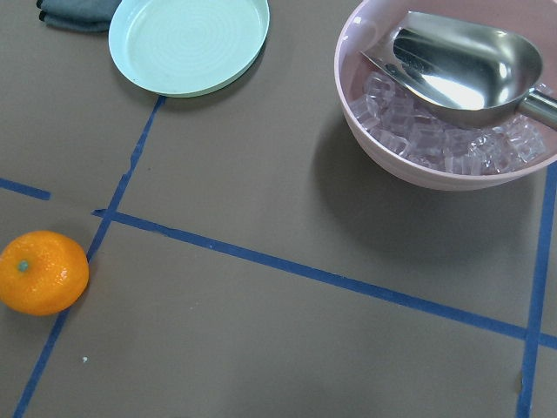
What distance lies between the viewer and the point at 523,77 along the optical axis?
0.994ft

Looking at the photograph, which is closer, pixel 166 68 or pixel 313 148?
pixel 313 148

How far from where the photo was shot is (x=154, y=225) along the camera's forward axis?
15.67 inches

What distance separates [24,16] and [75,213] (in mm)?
292

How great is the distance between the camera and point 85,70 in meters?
0.470

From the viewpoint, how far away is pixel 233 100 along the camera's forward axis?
0.436 metres

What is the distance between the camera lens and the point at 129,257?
1.280 feet

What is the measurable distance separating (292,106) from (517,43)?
0.206m

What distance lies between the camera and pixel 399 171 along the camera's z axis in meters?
0.322

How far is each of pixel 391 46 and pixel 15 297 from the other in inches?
15.54

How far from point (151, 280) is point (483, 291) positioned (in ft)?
0.978

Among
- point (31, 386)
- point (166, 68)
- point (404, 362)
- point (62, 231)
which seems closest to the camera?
point (404, 362)

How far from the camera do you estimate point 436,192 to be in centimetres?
37.8

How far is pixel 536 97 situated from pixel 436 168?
8.5 centimetres

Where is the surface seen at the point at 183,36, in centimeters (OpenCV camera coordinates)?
(-11.2, -20.0, 46.8)

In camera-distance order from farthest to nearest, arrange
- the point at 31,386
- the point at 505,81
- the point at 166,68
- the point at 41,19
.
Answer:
the point at 41,19
the point at 166,68
the point at 31,386
the point at 505,81

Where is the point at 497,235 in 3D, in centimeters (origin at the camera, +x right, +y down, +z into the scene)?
(19.5, 2.5, 36.0)

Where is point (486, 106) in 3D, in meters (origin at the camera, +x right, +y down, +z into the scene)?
(0.159, -0.078, 0.310)

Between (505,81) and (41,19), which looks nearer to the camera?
(505,81)

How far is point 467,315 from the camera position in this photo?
341mm

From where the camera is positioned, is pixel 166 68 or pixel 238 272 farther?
pixel 166 68

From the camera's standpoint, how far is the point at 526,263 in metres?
0.350

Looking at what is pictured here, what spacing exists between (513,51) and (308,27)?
0.223m
